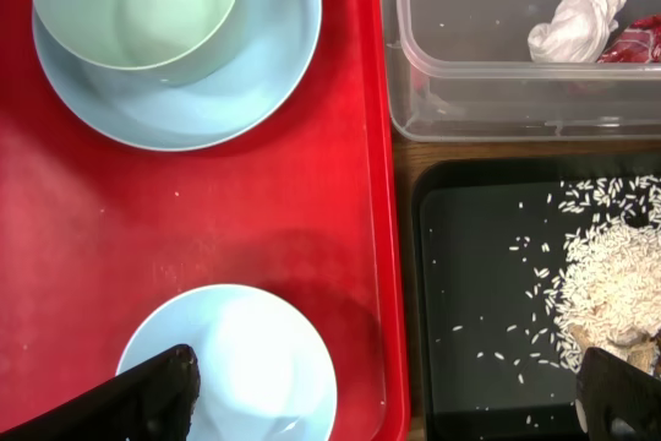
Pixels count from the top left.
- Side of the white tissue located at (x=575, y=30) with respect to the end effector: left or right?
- Right!
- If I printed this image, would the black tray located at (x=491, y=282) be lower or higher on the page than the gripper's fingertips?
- The black tray located at (x=491, y=282) is higher in the image.
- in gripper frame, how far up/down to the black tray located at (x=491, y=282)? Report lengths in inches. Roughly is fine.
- The gripper should go 3 inches down.
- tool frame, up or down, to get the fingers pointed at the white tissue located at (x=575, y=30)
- The gripper should go up.
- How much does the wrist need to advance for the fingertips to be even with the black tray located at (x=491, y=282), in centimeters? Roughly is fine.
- Roughly 15 centimeters ahead of the tips.
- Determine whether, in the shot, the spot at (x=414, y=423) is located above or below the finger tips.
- The spot at (x=414, y=423) appears below the finger tips in the shot.
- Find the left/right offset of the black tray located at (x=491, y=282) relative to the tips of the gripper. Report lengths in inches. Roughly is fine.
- About 3 inches to the right, I think.
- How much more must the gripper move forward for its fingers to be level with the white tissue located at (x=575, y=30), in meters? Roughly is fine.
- About 0.20 meters.
